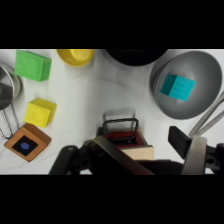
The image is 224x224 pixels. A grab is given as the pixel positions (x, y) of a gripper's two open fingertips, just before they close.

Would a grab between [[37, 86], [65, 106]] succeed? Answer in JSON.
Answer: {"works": false, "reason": "misses"}

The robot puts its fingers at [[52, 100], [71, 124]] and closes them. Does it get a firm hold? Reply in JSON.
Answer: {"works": false, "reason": "slips"}

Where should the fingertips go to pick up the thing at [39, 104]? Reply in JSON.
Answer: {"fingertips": [[25, 108], [58, 115]]}

